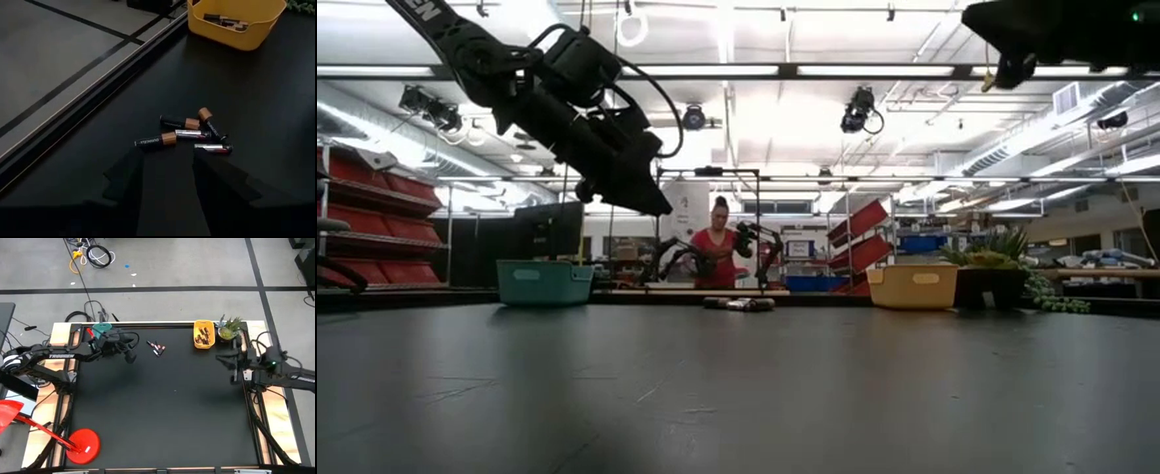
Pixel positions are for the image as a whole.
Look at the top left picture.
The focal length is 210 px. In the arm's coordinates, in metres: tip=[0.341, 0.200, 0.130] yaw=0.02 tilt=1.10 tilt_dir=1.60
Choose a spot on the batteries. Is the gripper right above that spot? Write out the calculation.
Batteries: at (187, 134)
Where the gripper would land: (159, 230)
Error right in the image ≈ 0.038 m
Error up in the image ≈ 0.104 m
Image right, in the arm's axes = (cos(yaw), sin(yaw)) = (cos(0.02), sin(0.02)) = (1.000, 0.020)
Image up, in the arm's axes = (-sin(yaw), cos(yaw)) = (-0.020, 1.000)
Move = error right × image right + error up × image up = 0.038 × (1.000, 0.020) + 0.104 × (-0.020, 1.000) = (0.036, 0.105) m
Goal = tip + move = (0.341, 0.200) + (0.036, 0.105) = (0.377, 0.305) m
Distance to move = √(0.036² + 0.105²) = 0.111 m
Lined up (within 0.02 m)? 0.111 ≥ 0.02, so no
